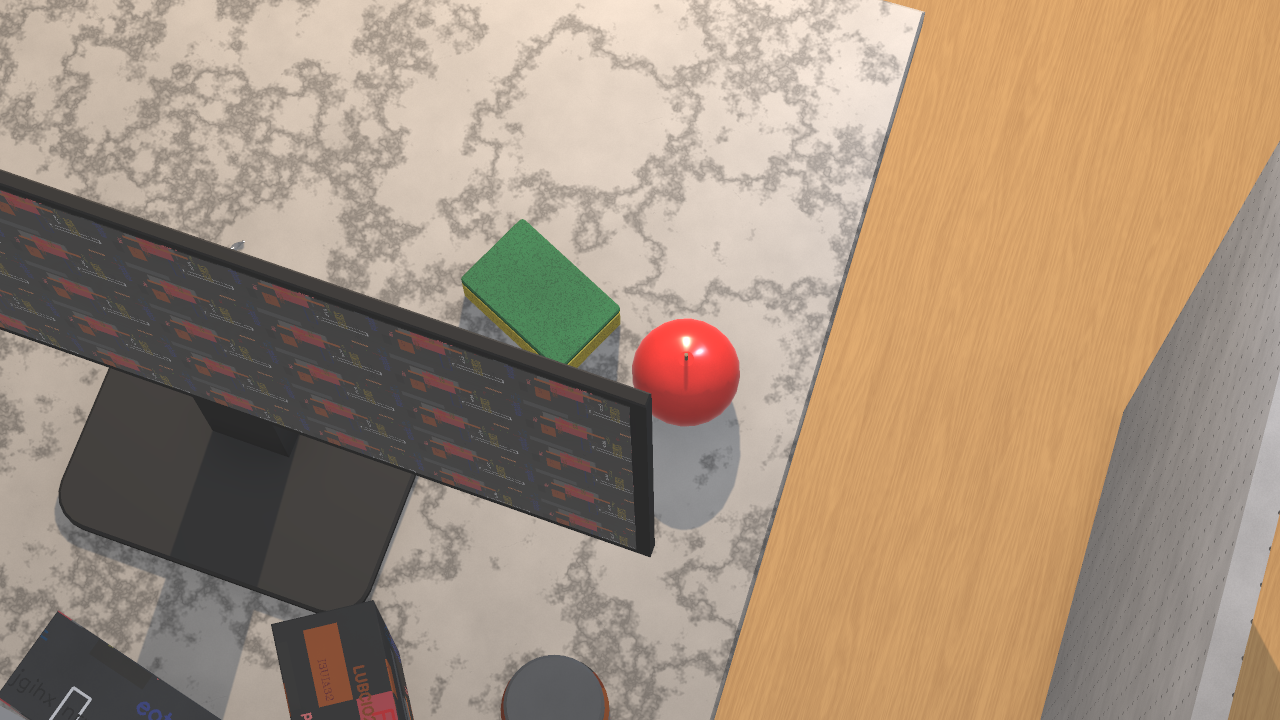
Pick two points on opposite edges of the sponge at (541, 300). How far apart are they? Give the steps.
Actual size ≈ 9.7 cm
Endpoints: (488, 251), (594, 349)
Apparent size = √((594 - 488)² + (349 - 251)²) = 144 px
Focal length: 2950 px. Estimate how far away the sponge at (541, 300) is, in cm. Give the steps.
Distance from the camera = focal length × actual size / apparent size = 2950 × 9.7 / 144 = 198.7 cm
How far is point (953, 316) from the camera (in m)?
2.855
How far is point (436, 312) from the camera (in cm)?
199.3
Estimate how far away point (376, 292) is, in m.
1.997
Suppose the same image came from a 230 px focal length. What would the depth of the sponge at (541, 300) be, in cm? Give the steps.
Distance from the camera = focal length × actual size / apparent size = 230 × 9.7 / 144 = 15.5 cm
